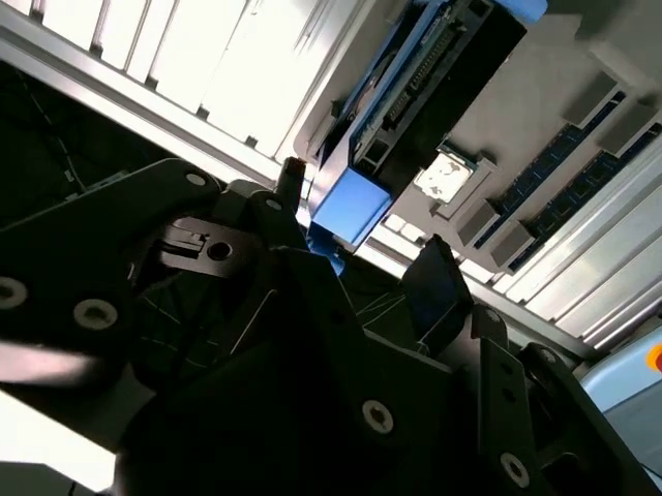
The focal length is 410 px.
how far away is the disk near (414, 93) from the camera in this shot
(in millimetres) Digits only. 139
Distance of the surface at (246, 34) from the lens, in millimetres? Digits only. 269
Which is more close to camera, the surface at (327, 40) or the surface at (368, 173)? surface at (368, 173)
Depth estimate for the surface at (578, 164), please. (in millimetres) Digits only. 300
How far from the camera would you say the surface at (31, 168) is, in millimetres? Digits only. 1187
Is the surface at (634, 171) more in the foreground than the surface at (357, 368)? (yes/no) No.
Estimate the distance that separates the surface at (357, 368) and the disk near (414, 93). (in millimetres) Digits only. 103
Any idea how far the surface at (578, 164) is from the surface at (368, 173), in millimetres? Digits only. 227
